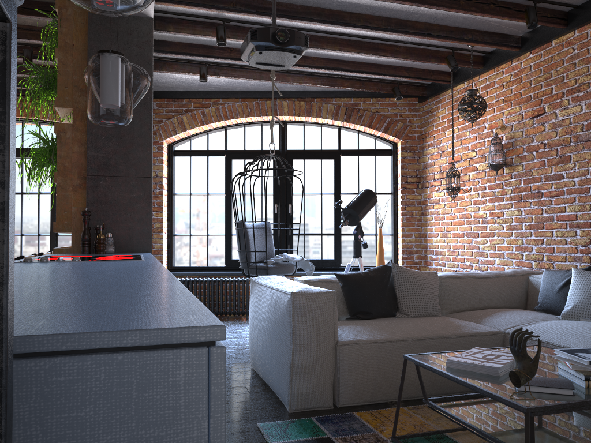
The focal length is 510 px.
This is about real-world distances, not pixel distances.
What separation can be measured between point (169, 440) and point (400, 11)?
4104 millimetres

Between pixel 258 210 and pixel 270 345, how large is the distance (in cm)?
4126

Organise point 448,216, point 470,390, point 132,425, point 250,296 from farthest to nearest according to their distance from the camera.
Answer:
point 448,216 > point 250,296 > point 470,390 > point 132,425

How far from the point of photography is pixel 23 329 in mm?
544

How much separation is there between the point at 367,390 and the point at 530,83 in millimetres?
3195

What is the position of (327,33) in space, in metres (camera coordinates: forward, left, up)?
(4.44, -0.28, 1.66)

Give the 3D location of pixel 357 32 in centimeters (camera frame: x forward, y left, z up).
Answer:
(445, -54, 168)

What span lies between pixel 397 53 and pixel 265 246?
2196 millimetres

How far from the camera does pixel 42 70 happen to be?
136 inches

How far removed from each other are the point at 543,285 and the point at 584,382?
2.05 m

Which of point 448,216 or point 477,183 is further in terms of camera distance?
point 448,216

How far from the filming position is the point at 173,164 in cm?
648

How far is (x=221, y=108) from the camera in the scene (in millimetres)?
6201

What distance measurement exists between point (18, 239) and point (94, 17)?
40711 mm

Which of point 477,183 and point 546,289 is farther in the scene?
point 477,183

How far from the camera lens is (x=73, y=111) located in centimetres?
340

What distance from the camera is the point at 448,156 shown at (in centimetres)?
567

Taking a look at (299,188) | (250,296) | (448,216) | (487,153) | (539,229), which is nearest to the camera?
(250,296)

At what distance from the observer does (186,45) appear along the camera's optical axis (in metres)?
4.68

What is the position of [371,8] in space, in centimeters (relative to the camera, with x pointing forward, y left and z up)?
(400, -60, 169)

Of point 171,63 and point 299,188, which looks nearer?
point 171,63

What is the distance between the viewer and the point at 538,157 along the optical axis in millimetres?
4400

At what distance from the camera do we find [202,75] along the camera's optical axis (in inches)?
203
